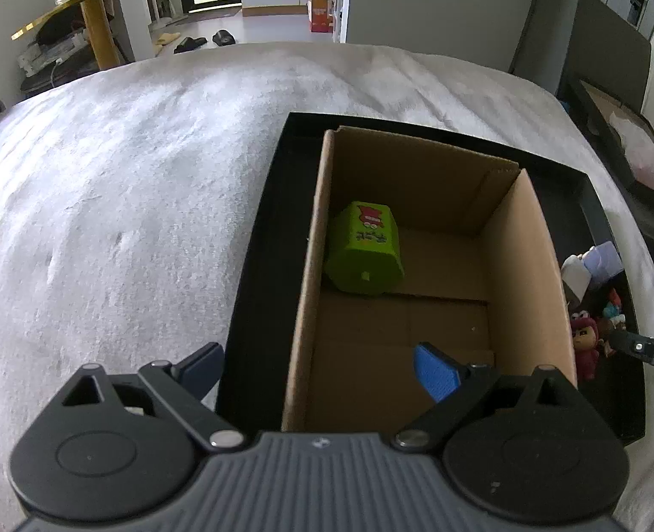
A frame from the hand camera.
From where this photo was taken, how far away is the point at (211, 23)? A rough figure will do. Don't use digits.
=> one hundred eighty centimetres
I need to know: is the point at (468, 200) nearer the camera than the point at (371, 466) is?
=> no
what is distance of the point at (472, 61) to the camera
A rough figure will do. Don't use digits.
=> one hundred twenty-one centimetres
